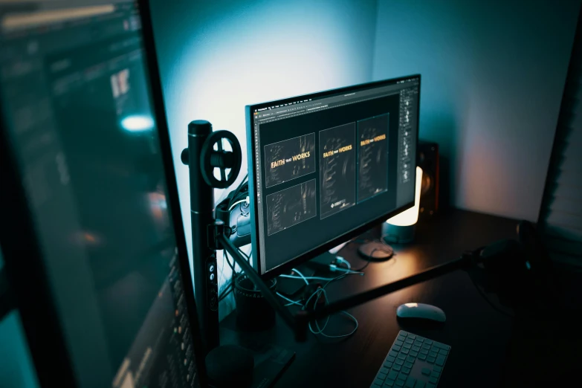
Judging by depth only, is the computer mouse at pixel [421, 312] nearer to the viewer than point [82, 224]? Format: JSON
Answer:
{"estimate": false}
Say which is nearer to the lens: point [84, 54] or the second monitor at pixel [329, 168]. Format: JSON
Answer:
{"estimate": "point [84, 54]"}
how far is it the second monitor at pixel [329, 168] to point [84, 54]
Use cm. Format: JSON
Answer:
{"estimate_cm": 66.8}
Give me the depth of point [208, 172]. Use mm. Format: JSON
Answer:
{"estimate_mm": 1121}
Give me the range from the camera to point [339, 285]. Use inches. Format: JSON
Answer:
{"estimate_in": 59.9}
